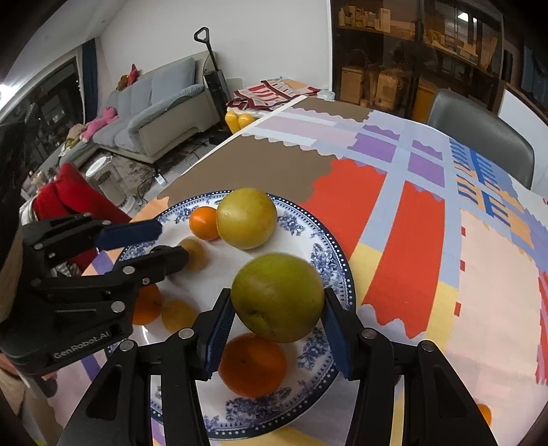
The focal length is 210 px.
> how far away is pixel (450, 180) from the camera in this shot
22.6 cm
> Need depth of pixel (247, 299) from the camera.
9.0 cm
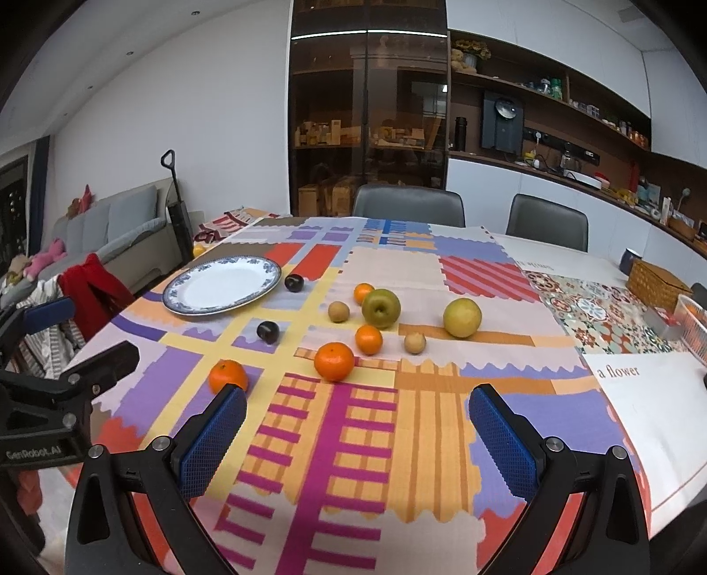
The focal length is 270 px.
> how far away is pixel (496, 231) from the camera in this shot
124.5 cm
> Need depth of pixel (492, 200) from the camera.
117.1 cm
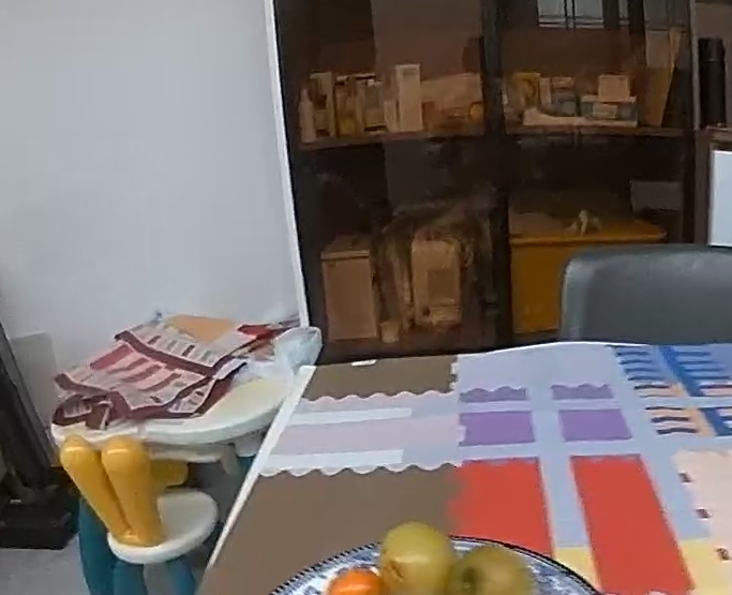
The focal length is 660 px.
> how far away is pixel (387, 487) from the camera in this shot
50.5 cm
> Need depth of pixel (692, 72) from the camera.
121.3 cm
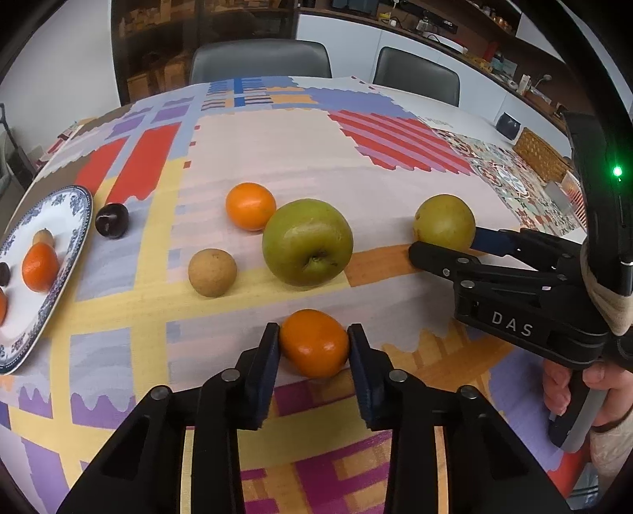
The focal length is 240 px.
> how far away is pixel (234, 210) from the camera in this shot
14.8 cm
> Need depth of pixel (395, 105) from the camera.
40.6 cm
